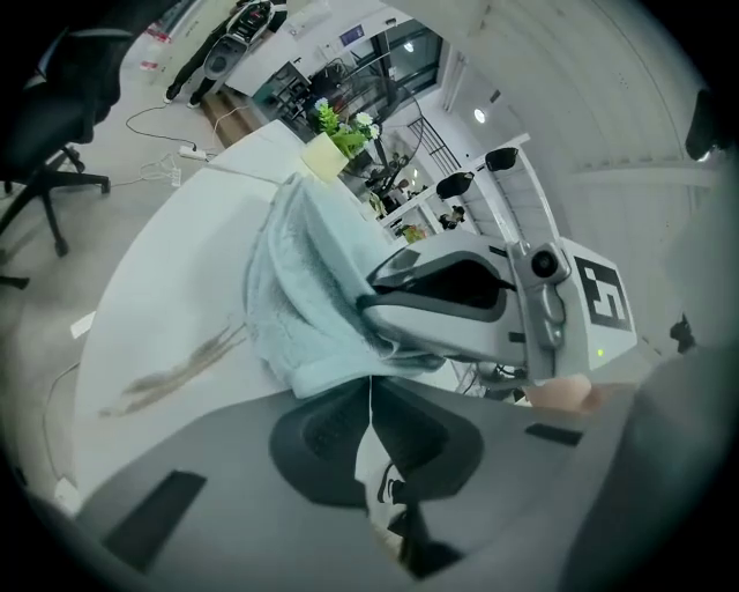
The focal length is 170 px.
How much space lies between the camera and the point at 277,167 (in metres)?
0.214

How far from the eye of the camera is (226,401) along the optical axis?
62 mm

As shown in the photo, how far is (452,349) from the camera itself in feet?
0.272

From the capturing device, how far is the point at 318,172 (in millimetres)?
350

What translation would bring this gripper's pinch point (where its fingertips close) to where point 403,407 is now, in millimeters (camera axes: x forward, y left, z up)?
(-39, -8, 0)

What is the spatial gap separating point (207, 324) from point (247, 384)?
0.125 feet

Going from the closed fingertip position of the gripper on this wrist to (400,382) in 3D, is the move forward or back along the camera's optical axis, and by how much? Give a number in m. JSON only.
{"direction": "back", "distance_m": 0.019}

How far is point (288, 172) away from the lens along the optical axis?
0.236 meters

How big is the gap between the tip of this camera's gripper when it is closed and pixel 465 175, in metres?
1.304

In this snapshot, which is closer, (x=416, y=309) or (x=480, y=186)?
(x=416, y=309)

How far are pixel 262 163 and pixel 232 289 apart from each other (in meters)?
0.204

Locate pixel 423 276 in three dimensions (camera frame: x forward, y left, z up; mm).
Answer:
(95, -31, 8)

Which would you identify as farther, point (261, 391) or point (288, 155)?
point (288, 155)

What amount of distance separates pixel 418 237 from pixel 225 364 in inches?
25.75

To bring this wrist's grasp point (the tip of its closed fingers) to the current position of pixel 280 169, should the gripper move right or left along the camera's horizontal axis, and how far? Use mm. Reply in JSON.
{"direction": "left", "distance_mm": 142}

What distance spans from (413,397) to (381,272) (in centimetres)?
6.5

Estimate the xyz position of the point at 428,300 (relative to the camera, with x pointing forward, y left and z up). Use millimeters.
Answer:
(87, -31, -4)

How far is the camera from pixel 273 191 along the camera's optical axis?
0.179 m

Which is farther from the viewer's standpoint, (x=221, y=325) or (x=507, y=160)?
(x=507, y=160)

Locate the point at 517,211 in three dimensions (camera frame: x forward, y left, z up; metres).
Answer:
(1.308, -1.465, 0.795)

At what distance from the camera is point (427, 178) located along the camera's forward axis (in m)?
5.304

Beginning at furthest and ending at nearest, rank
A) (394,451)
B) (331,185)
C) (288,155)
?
(331,185) → (288,155) → (394,451)

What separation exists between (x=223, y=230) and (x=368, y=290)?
115 mm

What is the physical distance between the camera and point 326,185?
371mm

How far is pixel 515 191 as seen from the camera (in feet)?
3.788

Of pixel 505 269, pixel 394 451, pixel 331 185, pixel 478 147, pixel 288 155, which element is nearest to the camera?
pixel 394 451

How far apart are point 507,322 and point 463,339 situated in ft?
0.116
